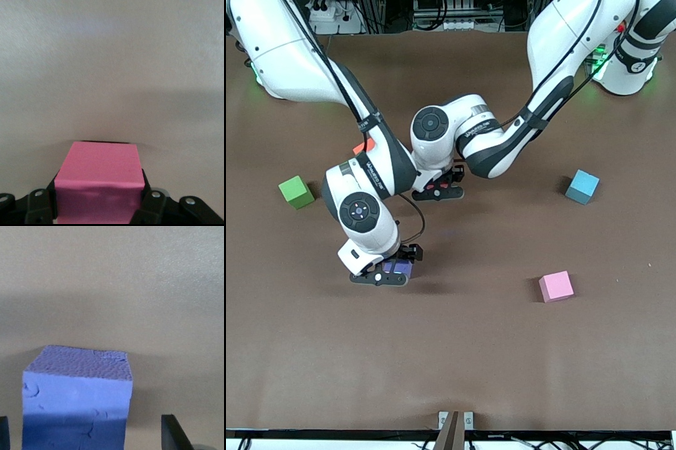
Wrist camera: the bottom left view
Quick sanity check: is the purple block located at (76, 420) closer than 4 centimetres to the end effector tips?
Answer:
Yes
